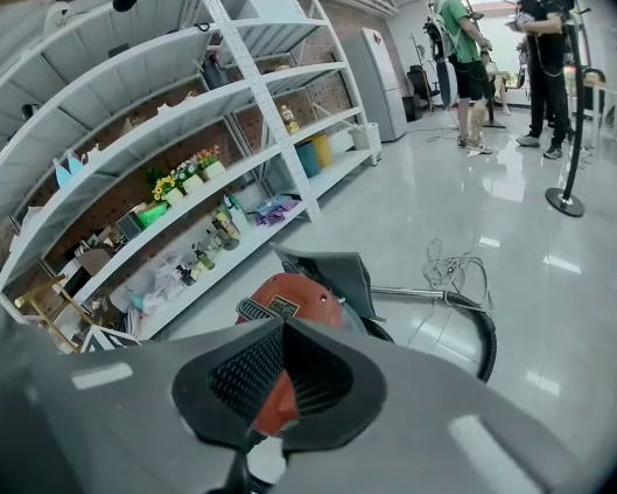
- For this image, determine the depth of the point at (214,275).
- 2.9 feet
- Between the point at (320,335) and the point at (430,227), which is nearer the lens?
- the point at (320,335)
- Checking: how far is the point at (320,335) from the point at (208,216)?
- 4.7 feet
